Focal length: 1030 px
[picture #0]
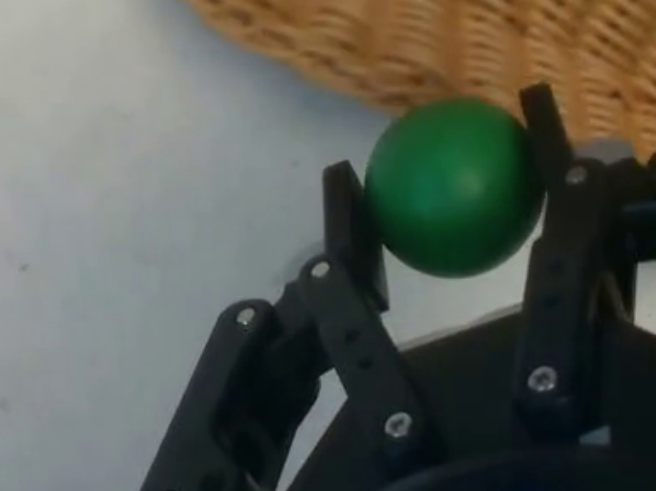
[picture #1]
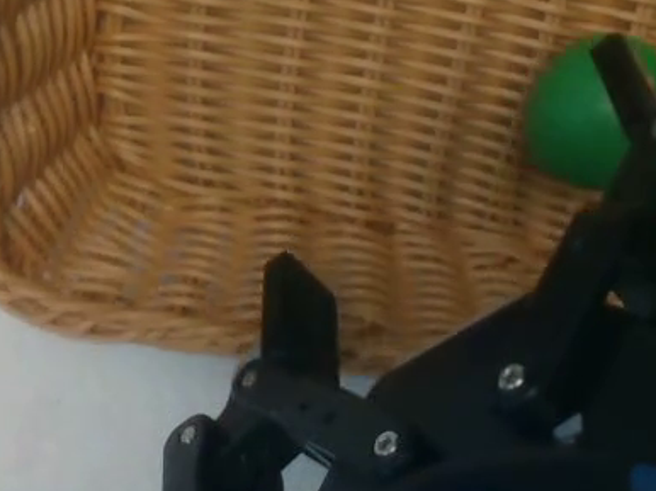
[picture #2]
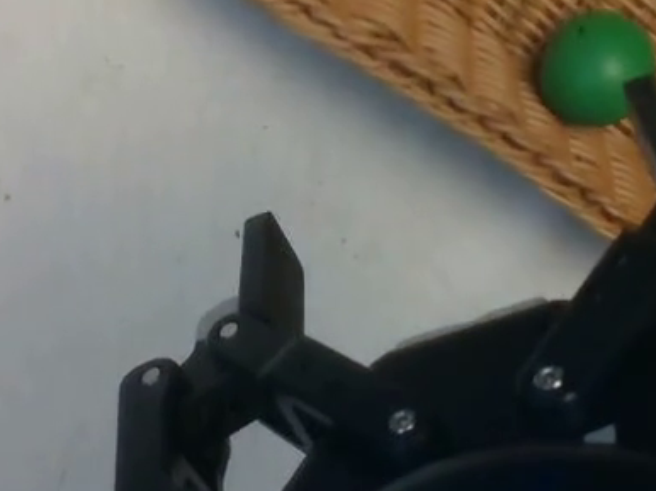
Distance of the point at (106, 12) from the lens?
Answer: about 0.416m
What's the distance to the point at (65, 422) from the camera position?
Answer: about 0.477m
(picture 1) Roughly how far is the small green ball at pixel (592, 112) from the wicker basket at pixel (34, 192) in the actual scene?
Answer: about 0.163m
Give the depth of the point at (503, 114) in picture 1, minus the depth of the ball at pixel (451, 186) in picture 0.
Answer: 0.130m
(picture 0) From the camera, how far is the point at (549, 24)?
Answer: about 0.358m
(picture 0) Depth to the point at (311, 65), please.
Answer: about 0.310m
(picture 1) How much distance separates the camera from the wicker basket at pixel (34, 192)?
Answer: about 0.306m
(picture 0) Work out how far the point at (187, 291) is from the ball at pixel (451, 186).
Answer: about 0.224m
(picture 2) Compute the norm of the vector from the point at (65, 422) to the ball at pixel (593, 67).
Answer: about 0.280m
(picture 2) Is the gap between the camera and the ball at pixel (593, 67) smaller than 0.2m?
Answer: no
